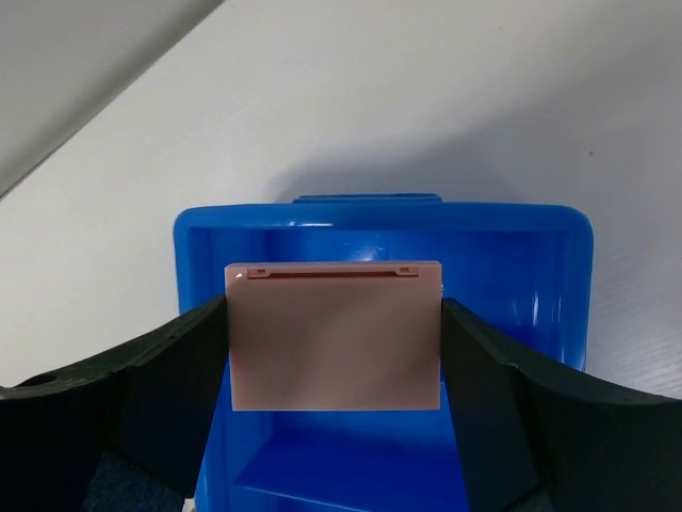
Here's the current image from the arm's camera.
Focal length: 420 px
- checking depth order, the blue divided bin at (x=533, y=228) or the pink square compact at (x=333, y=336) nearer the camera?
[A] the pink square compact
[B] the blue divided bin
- A
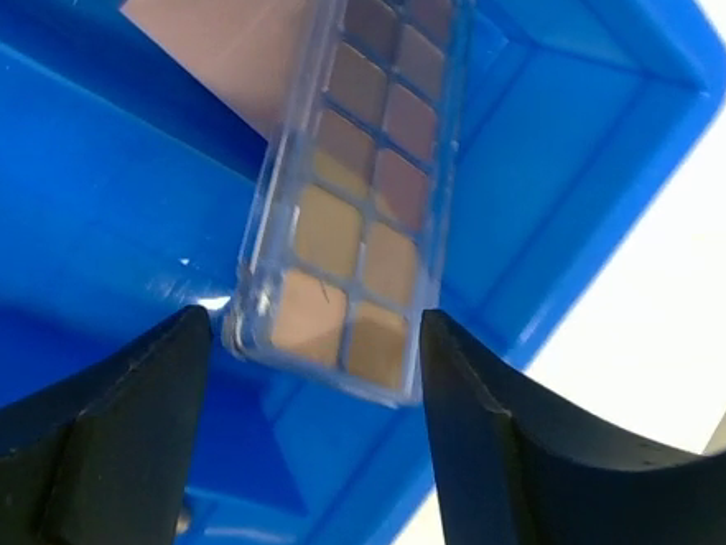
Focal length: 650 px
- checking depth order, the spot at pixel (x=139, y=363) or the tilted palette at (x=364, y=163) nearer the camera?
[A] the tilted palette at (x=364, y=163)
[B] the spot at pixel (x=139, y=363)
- B
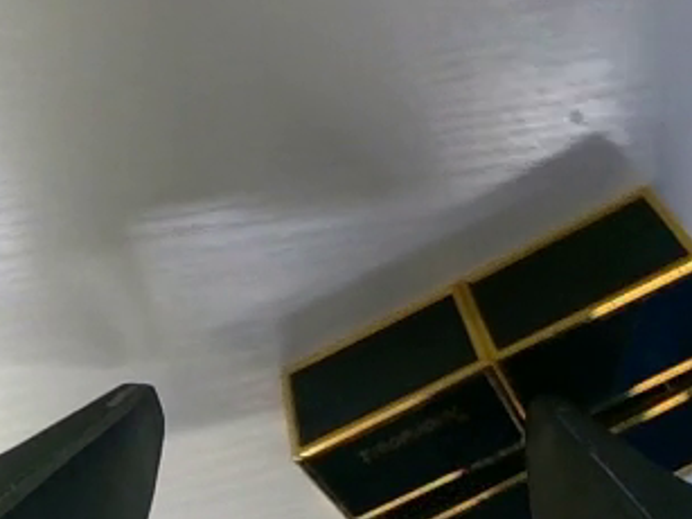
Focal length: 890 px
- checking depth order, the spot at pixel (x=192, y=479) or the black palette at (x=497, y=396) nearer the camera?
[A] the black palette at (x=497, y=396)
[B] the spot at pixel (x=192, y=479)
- A
